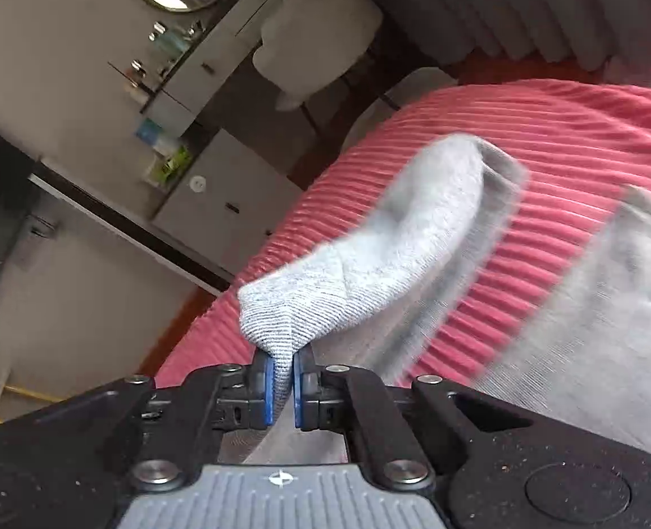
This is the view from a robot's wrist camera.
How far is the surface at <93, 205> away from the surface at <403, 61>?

~1.28m

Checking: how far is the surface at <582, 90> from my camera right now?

The camera is 0.33m from the surface at <582, 90>.

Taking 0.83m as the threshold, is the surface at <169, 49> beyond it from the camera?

Yes

